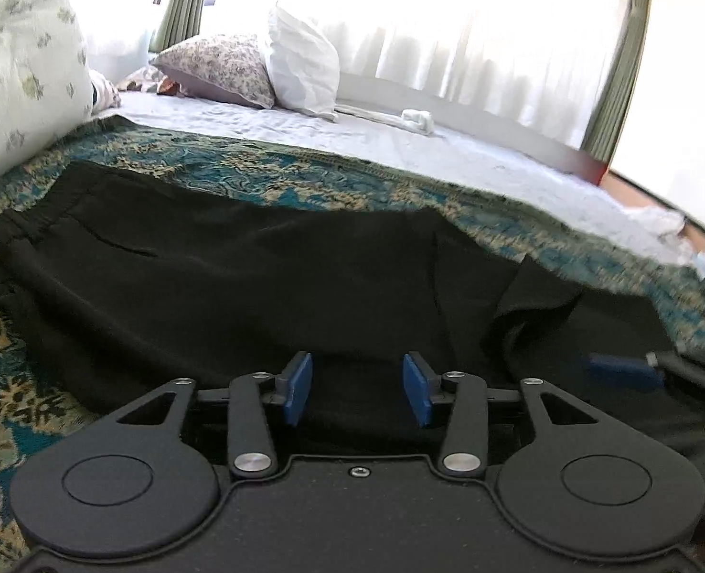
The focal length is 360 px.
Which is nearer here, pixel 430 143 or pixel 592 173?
pixel 430 143

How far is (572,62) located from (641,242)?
117.4 cm

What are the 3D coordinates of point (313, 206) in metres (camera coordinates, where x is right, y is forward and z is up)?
(-0.040, 0.362, 0.083)

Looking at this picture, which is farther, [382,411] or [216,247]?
[216,247]

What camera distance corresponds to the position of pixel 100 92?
61.2 centimetres

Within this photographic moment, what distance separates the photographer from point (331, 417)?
0.14m

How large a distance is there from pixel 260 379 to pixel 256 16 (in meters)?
1.73

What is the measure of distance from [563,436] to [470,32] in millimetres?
1751

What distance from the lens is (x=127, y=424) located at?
0.215 feet

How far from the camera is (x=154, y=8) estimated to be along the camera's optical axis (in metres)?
1.06

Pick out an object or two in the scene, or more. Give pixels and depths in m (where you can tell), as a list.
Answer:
- floral pillow (22, 72)
- pale sheet (409, 139)
- white pillow (304, 62): 0.856 m
- patterned pillow (218, 67): 0.834 m

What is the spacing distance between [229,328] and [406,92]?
62.04 inches

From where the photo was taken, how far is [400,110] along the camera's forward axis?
1478 millimetres

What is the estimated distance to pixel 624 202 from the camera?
4.128 ft

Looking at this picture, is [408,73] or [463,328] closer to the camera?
[463,328]

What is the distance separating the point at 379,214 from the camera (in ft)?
0.97

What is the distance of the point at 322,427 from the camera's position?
13.9 centimetres

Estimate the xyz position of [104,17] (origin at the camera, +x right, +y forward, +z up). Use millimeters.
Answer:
(-961, 809, 1011)
